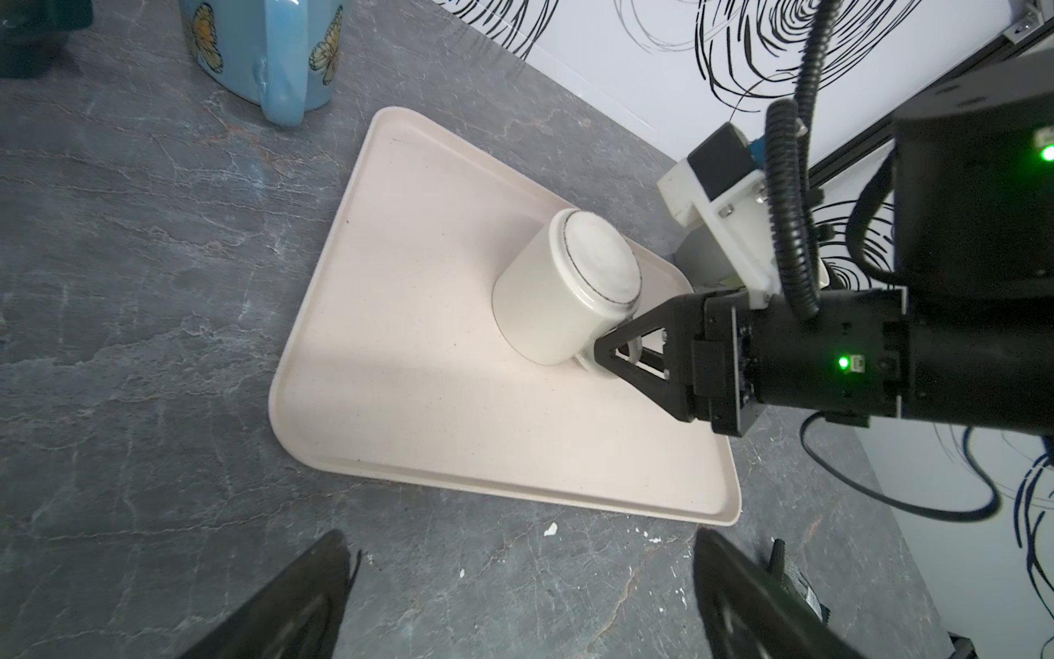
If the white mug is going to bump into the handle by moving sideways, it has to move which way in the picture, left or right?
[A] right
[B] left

[B]

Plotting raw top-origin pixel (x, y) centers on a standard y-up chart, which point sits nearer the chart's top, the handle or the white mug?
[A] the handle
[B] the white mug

[B]

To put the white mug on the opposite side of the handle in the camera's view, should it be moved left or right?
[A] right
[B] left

[B]

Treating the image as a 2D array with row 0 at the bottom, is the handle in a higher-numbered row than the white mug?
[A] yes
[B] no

[A]

